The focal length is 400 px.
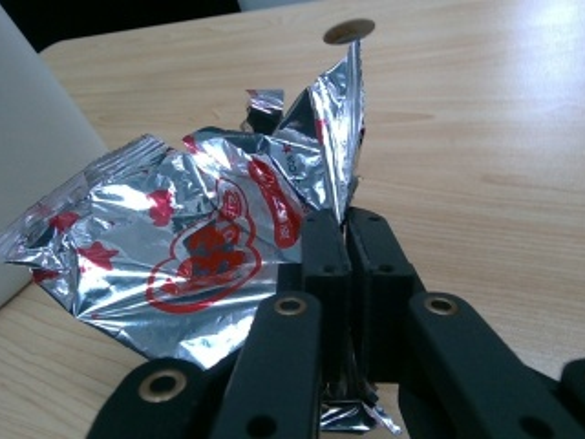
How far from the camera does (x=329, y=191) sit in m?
0.121

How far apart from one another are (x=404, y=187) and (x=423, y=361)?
0.161 metres

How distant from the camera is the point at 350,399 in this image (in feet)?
0.294

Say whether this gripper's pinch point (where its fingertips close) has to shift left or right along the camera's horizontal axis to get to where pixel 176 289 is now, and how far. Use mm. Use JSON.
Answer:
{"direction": "left", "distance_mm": 48}

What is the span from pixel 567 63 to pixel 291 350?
0.279m

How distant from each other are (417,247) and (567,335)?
69mm

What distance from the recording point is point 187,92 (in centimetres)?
38.3

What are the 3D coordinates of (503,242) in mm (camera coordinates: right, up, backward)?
(96, -10, -176)

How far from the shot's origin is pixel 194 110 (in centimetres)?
35.2

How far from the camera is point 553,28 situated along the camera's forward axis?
0.892ft

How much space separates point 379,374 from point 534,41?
0.287 m

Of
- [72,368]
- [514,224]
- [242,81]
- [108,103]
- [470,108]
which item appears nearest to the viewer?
[514,224]

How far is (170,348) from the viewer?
10.9cm

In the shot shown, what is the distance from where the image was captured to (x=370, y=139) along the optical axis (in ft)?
0.827

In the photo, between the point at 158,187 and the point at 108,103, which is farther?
the point at 108,103

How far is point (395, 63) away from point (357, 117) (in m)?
0.206

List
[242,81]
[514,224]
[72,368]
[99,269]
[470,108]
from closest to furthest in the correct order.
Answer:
[99,269], [514,224], [72,368], [470,108], [242,81]

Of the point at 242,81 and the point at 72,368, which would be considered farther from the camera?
the point at 242,81

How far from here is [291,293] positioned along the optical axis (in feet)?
0.246

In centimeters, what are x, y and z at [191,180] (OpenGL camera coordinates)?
(-3.6, 1.4, -14.2)

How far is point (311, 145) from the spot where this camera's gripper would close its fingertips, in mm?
43

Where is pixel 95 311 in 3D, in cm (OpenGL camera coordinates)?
(-5.8, -2.7, -11.9)

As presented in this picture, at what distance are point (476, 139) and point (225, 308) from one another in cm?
18.0

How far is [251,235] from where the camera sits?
0.128m

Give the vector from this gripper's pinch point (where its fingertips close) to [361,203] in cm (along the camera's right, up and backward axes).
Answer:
(2.5, 1.7, -10.7)

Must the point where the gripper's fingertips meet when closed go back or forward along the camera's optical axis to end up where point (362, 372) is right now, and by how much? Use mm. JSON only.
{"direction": "back", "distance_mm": 29}

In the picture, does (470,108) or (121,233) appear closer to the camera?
(121,233)
